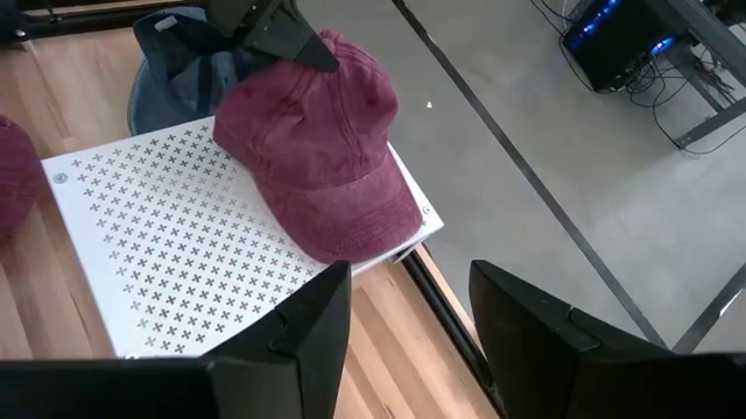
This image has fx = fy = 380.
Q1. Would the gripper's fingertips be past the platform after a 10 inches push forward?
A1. Yes.

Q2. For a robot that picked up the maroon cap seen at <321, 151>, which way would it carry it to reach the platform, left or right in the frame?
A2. Left.

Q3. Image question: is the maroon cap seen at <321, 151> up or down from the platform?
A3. Up.

